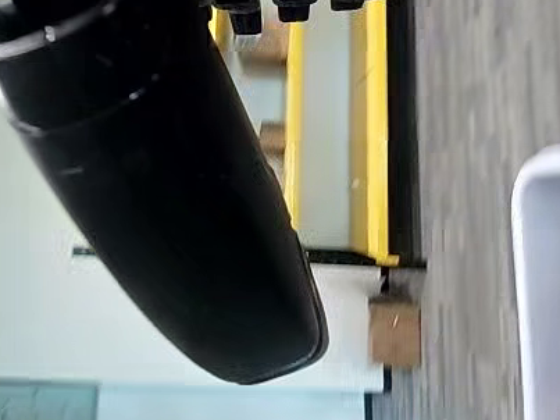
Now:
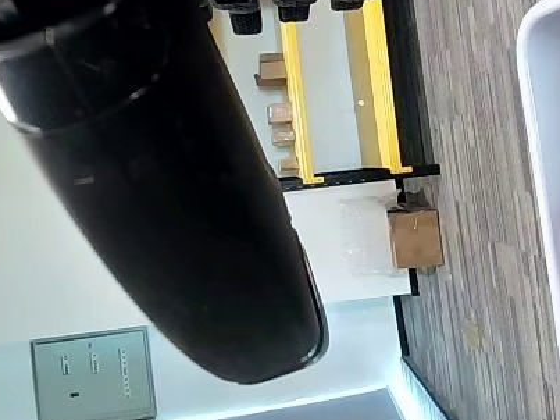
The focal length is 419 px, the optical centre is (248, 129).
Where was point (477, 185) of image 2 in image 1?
[462, 291]
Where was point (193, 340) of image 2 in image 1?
on the gripper
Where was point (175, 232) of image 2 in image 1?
on the gripper
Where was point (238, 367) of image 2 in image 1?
on the gripper
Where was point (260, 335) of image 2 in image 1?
on the gripper
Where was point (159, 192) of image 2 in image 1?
on the gripper
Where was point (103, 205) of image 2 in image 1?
on the gripper
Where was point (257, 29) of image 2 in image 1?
on the gripper
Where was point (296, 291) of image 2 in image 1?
on the gripper
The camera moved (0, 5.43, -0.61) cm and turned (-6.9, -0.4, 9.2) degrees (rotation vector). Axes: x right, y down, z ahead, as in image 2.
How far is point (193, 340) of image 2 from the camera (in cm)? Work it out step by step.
Same point in image 1: it moves with the camera, so can't triangulate
Depth ≈ 7.8 cm
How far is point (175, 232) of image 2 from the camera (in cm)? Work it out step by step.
Same point in image 1: it moves with the camera, so can't triangulate
Depth ≈ 6.6 cm
